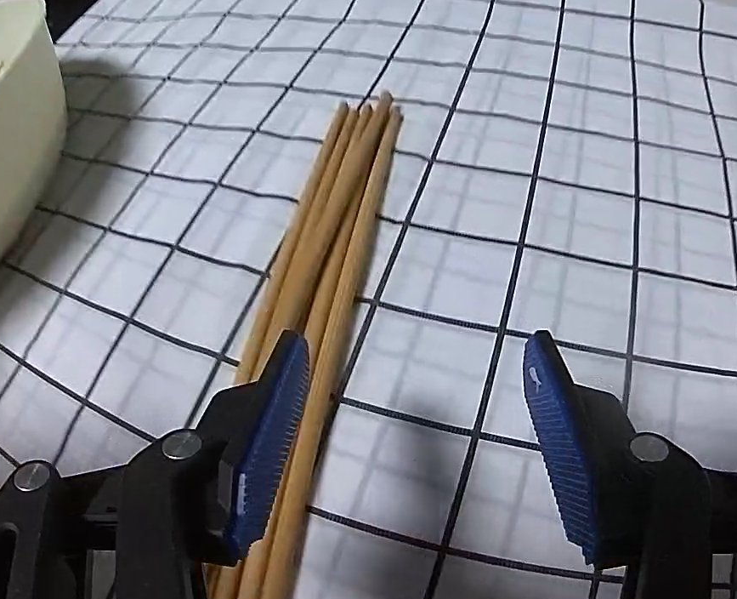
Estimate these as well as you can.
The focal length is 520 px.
Query: distance camera pixel (627,25)
I need it in centimeters. A rough figure will do.
Result: 27 centimetres
Query: distance camera pixel (418,561)
I need it in centimeters. A rough figure will do.
Result: 14 centimetres
Query: distance camera pixel (565,48)
I need it in centimeters. A rough figure will do.
Result: 27 centimetres
Query: distance camera pixel (343,367)
I need it in centimeters. A rough figure will do.
Result: 18 centimetres
